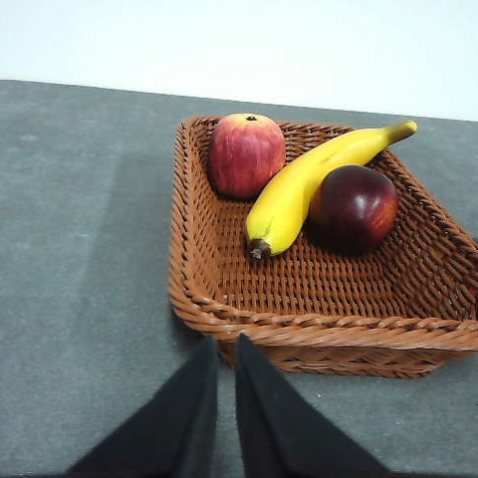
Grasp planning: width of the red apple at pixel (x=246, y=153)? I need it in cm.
6.8cm wide.
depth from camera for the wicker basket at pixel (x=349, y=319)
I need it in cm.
The depth is 21.7cm.
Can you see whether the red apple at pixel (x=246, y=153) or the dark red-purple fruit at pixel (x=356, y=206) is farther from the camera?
The red apple, I'd say.
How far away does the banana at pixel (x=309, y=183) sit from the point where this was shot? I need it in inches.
The camera is 14.5in from the banana at pixel (x=309, y=183).
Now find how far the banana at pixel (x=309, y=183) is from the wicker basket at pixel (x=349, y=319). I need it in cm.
Around 17.4cm.
